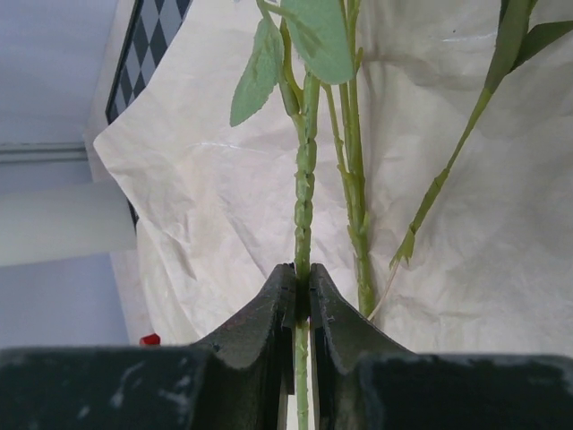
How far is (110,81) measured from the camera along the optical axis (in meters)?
0.572

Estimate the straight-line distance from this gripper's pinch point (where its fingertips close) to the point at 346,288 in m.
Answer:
0.065

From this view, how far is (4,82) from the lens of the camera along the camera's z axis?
58.6 centimetres

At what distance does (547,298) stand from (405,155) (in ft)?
0.263

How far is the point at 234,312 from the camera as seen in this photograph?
270 millimetres

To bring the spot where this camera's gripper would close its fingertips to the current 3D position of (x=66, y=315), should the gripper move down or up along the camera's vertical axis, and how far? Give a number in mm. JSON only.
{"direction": "down", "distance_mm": 163}

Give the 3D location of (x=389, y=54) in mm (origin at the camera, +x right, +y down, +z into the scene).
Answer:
(47, -73, 172)

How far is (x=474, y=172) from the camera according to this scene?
148 mm

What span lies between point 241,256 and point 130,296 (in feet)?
1.599

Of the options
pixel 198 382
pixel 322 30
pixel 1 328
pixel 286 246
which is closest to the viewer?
pixel 198 382

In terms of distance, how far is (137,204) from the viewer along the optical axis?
29.6 centimetres

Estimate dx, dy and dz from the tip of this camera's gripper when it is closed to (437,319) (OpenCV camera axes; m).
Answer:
(0.063, 0.026, 0.024)

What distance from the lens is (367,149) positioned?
185 mm

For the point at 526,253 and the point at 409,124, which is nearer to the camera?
the point at 526,253

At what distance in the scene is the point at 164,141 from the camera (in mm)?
291

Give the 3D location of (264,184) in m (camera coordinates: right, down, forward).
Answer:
(-0.013, -0.018, 0.235)

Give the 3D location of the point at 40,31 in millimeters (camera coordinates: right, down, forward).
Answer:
(-312, -233, 511)

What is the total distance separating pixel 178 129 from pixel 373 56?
15.7cm

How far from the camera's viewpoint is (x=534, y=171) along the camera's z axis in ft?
0.432

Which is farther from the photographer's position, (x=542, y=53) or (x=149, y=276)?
(x=149, y=276)

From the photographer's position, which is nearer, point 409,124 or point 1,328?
point 409,124

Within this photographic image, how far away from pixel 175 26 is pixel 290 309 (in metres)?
0.297

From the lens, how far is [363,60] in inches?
7.14

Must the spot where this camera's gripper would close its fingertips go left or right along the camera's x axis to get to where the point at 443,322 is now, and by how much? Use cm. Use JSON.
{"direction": "right", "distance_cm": 6.5}

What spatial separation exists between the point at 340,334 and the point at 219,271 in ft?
0.643

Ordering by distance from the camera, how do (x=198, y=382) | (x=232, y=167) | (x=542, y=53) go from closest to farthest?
(x=198, y=382)
(x=542, y=53)
(x=232, y=167)

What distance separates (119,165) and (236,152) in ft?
0.358
